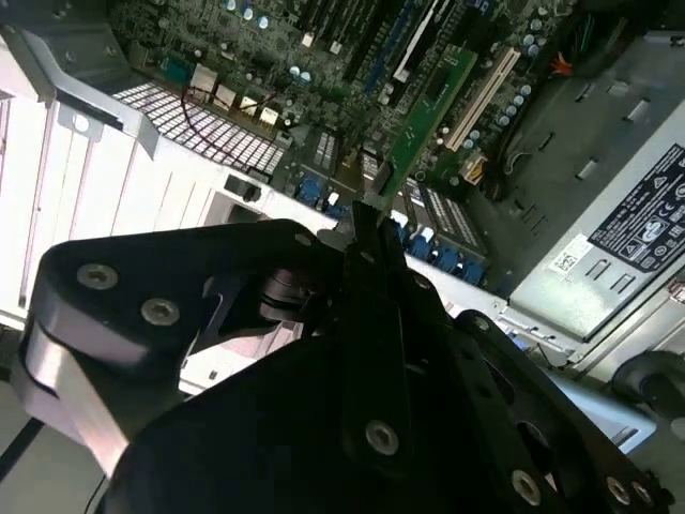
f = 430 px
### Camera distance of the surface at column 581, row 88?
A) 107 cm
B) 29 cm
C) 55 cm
B

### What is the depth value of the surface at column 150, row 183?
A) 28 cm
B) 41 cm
B

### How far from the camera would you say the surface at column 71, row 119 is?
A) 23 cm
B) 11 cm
A

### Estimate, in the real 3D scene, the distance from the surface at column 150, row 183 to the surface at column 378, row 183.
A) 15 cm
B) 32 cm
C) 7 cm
B

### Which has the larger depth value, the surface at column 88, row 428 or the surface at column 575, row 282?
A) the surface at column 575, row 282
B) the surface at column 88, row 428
A

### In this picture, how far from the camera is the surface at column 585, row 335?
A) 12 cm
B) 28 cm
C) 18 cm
B

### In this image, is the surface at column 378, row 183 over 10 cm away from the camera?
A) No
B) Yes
B

